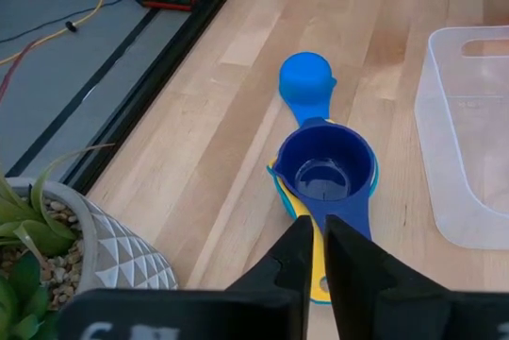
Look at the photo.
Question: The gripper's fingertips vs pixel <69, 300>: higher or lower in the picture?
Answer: In the picture, the gripper's fingertips appear higher than pixel <69, 300>.

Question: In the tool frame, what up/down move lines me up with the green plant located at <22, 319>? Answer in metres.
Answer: Move 0.050 m down.

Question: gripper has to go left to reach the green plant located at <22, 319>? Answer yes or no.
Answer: yes

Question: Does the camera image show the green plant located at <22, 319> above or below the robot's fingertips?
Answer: In the camera image, the green plant located at <22, 319> is below the robot's fingertips.

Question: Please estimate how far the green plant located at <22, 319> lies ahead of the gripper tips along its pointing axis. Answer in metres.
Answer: Roughly 0.006 m ahead of the tips.

